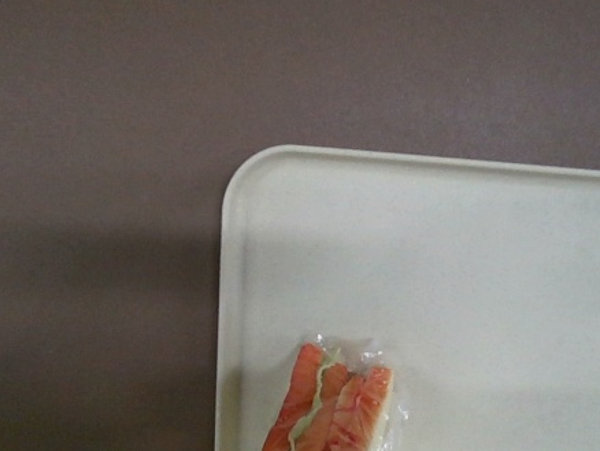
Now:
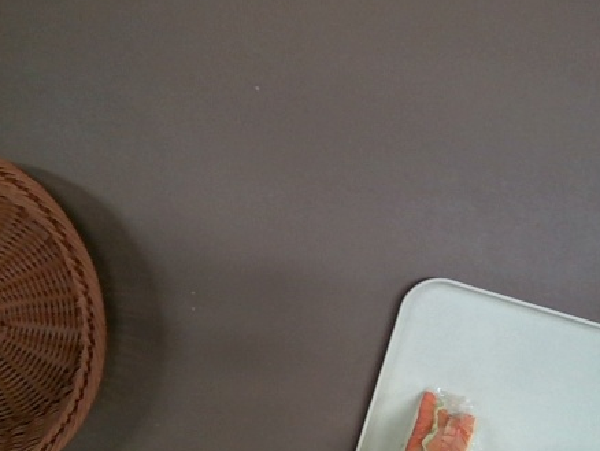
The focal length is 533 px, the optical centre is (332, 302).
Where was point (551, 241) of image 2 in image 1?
[457, 43]
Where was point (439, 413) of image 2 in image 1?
[323, 376]
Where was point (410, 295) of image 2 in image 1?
[235, 185]
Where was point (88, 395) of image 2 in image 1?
out of view
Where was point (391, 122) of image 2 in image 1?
out of view
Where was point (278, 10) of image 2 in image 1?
out of view
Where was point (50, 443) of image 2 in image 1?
out of view
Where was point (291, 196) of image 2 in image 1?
out of view
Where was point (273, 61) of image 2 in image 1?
out of view
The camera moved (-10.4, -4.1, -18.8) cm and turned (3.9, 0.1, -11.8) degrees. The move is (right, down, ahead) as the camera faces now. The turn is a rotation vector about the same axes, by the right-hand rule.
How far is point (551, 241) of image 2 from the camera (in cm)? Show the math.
In image 1: (457, 43)
Lens distortion: small
With the camera's turn undone = (457, 43) rotated by (-3.9, -0.1, 11.8) degrees = (498, 116)
Disparity in y = 116 - 241 = -125 px
Pixels from centre = 116 - 302 = -186 px
Depth = (focal length * move down - pixels from centre * move ahead) / disparity = (533 * (-4.1) - (-186) * (-18.8)) / (-125) = (-2185.3 - 3496.8) / (-125) = -5682.1 / (-125) = 45.5 cm
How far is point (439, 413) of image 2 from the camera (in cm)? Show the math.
In image 1: (323, 376)
Lens distortion: small
With the camera's turn undone = (323, 376) rotated by (-3.9, -0.1, 11.8) degrees = (303, 410)
Disparity in x = 303 - 439 = -136 px
Pixels from centre = 303 - 332 = -29 px
Depth = (focal length * move right - pixels from centre * move ahead) / disparity = (533 * (-10.4) - (-29) * (-18.8)) / (-136) = (-5543.2 - 545.2) / (-136) = -6088.4 / (-136) = 44.8 cm
